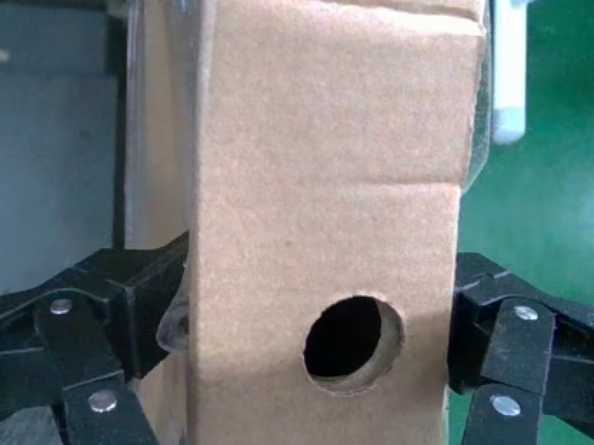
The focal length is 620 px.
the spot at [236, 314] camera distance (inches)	4.4
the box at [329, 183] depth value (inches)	4.4
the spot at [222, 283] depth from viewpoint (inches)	4.3
